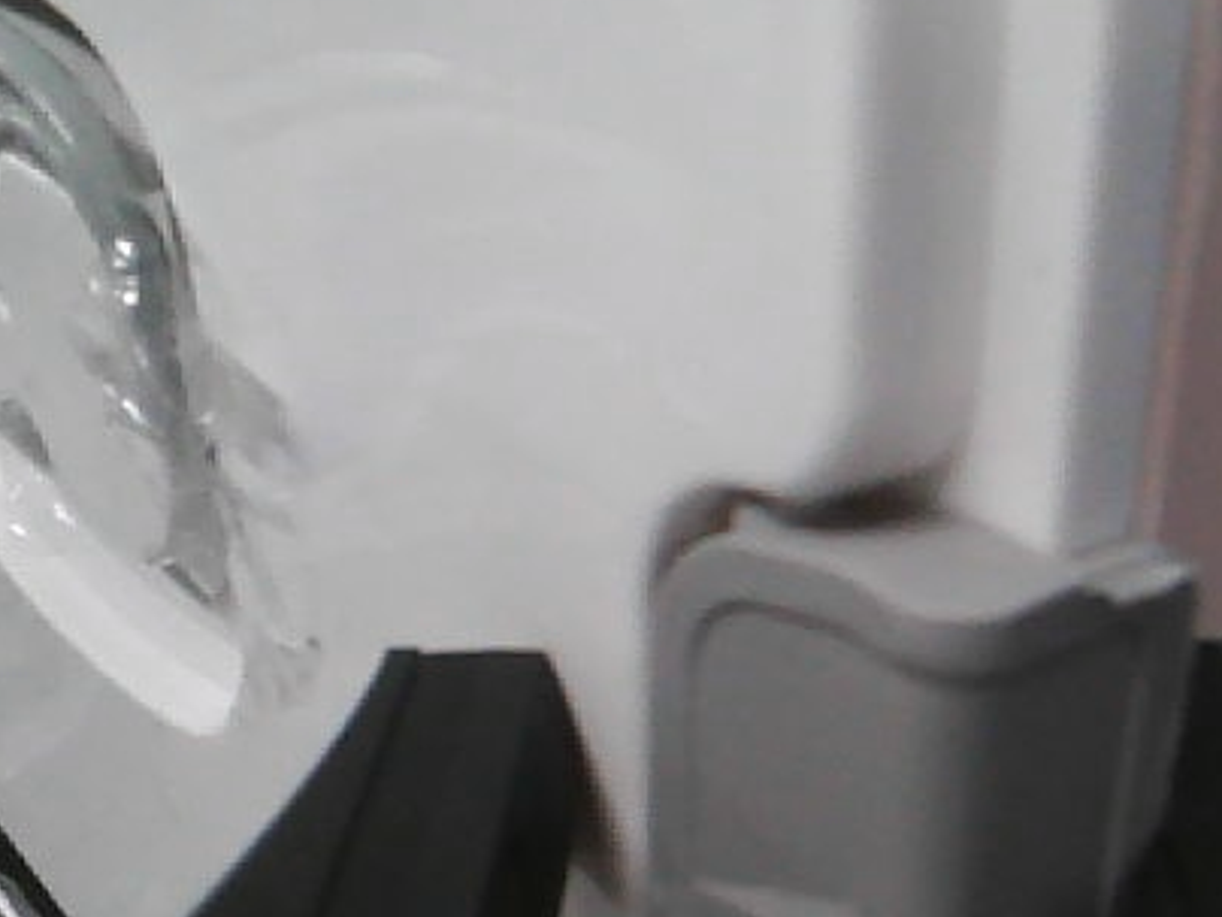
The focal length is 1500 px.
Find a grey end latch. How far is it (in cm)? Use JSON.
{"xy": [896, 812], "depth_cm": 8.3}
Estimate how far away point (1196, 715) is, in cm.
9.5
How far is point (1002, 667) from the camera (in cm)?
7.8
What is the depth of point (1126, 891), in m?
0.088
